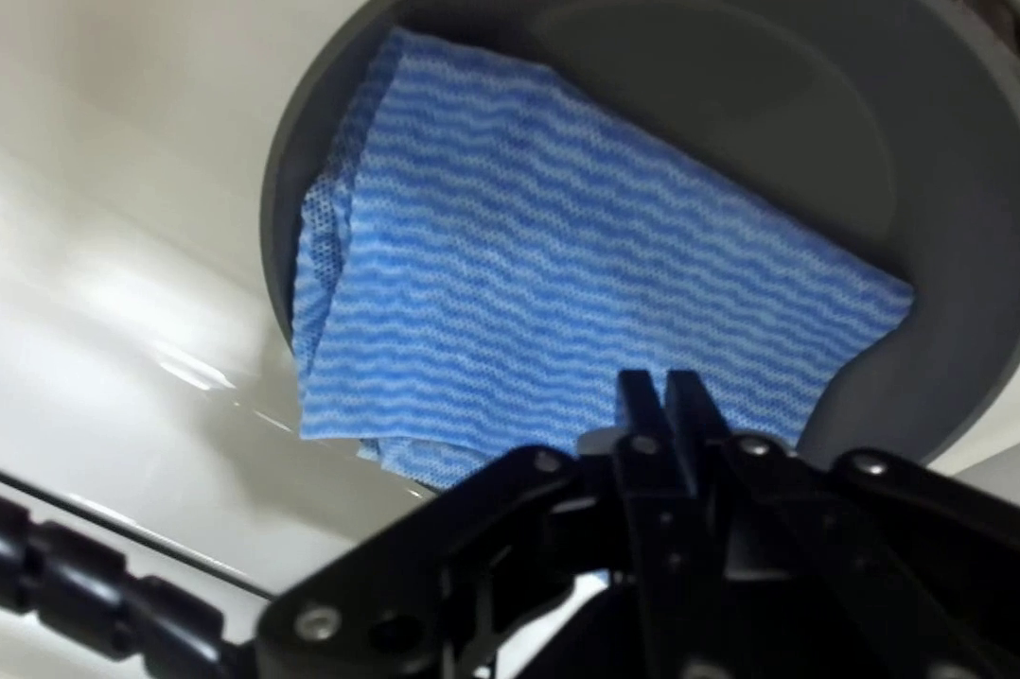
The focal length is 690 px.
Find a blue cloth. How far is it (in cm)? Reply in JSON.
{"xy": [535, 256], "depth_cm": 21.7}
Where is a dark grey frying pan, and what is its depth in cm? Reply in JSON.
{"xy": [846, 100], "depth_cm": 18.5}
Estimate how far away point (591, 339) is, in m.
0.234
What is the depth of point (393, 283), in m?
0.210
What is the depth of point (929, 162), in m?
0.181
